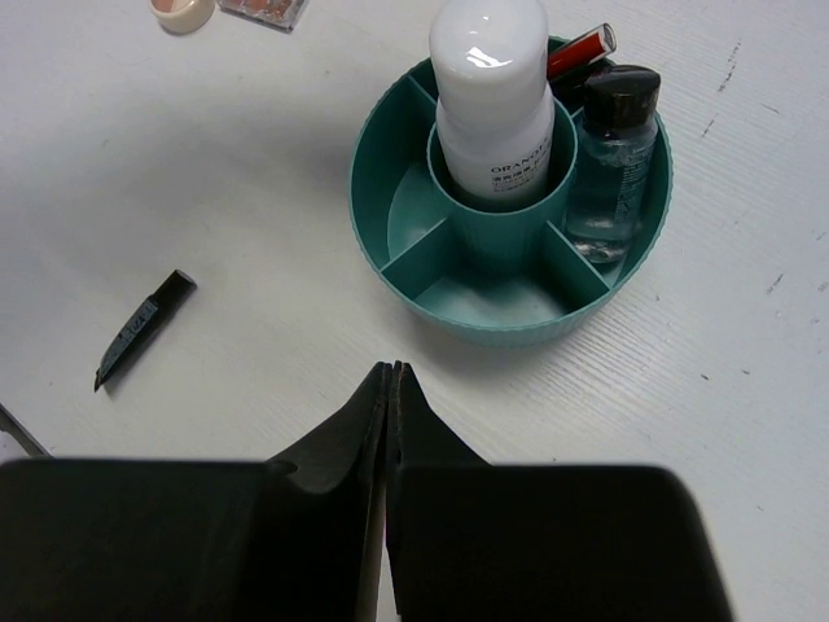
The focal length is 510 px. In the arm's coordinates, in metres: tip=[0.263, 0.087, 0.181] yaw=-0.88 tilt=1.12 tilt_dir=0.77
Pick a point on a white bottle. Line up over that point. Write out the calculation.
White bottle: pixel (487, 44)
Where the gripper would land: (453, 406)
Error right in the image ≈ 0.031 m
Error up in the image ≈ 0.091 m
Image right, in the arm's axes = (cos(yaw), sin(yaw)) = (cos(-0.88), sin(-0.88)) = (0.637, -0.771)
Image up, in the arm's axes = (-sin(yaw), cos(yaw)) = (0.771, 0.637)
Move = error right × image right + error up × image up = 0.031 × (0.637, -0.771) + 0.091 × (0.771, 0.637) = (0.090, 0.034) m
Target = tip + move = (0.263, 0.087) + (0.090, 0.034) = (0.353, 0.121) m
Distance to move = √(0.090² + 0.034²) = 0.096 m
Lined up before the move (within 0.02 m)? 0.096 ≥ 0.02, so no
